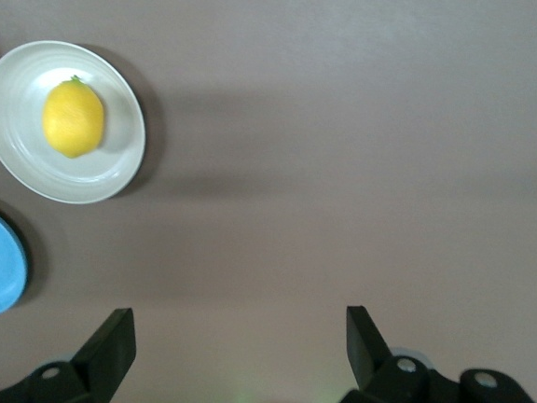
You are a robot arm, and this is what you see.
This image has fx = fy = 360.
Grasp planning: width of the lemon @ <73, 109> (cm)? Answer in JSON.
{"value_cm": 6.7}
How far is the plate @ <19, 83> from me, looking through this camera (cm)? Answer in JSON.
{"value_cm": 43.4}
